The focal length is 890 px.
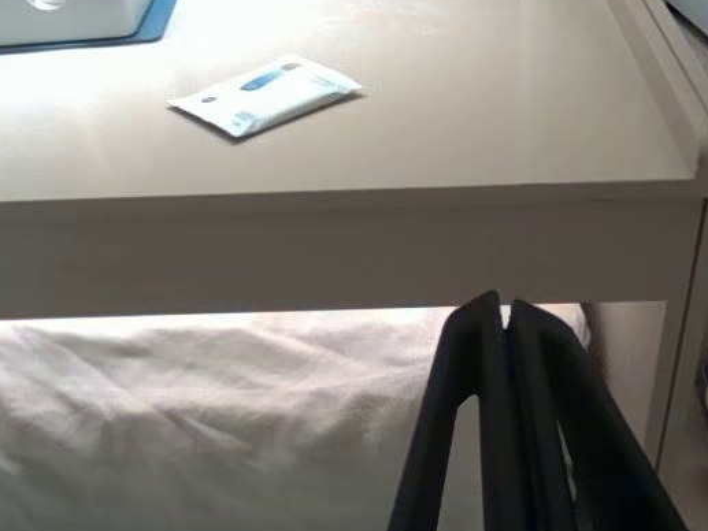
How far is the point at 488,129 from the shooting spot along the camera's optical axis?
2.170 ft

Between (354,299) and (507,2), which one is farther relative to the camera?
(507,2)

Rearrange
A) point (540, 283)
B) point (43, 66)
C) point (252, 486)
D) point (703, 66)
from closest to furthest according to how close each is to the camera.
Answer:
point (540, 283)
point (703, 66)
point (43, 66)
point (252, 486)

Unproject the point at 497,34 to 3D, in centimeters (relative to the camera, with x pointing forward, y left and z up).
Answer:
(82.5, -13.1, 20.7)

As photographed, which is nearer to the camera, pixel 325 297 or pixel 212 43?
pixel 325 297

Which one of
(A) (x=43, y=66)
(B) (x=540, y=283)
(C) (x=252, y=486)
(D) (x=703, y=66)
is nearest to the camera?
(B) (x=540, y=283)

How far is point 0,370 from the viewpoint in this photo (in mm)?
959

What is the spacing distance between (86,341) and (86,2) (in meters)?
0.341

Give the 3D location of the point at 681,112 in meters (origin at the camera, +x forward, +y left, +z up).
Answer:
(0.608, -0.224, 0.104)

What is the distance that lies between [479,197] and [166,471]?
49.3 cm

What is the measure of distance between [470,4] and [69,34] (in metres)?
0.380

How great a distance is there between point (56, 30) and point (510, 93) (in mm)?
431

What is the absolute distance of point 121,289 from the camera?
65.6 cm

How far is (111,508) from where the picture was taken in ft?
3.068

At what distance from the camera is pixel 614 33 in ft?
2.663

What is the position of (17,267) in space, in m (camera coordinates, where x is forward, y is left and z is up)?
(0.651, 0.236, -0.003)

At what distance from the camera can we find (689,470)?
98.3 centimetres

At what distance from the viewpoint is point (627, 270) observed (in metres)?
0.625

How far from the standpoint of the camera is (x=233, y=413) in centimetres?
90.3

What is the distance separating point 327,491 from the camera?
2.922 feet

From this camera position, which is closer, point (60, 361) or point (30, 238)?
point (30, 238)

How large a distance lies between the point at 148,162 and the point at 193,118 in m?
0.070

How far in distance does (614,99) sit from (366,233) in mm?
233
